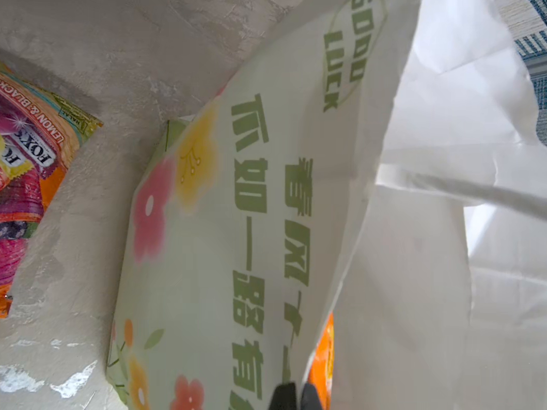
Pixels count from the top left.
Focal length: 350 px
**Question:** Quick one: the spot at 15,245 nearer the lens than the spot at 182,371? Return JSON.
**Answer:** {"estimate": false}

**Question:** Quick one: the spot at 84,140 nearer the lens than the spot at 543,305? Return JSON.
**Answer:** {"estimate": false}

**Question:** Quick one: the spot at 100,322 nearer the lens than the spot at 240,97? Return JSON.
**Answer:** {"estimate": false}

